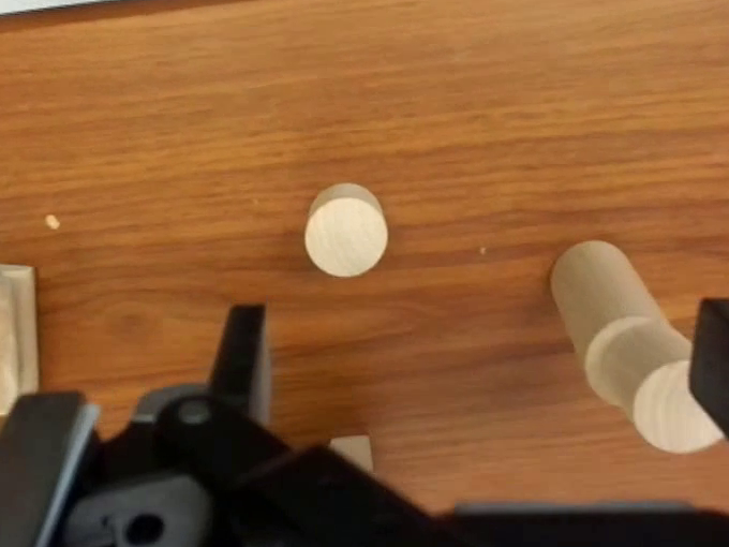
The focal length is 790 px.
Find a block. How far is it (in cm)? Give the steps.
Location: (347, 234)
Endpoints: (305, 230), (388, 230)
Size in pixels = 388 − 305 = 83 px
Physical size ≈ 2.9 cm
Distance from the camera = focal length × physical size / size in pixels = 790 × 2.9 / 83 = 27.6 cm
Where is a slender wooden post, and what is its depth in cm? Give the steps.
Location: (630, 348)
Endpoints: (589, 386), (670, 324)
Size in pixels = √((670 − 589)² + (386 − 324)²) = 102 px
Physical size ≈ 3.2 cm
Distance from the camera = focal length × physical size / size in pixels = 790 × 3.2 / 102 = 24.8 cm
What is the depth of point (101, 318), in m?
0.319
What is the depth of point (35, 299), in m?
0.317
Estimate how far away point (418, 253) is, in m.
0.310
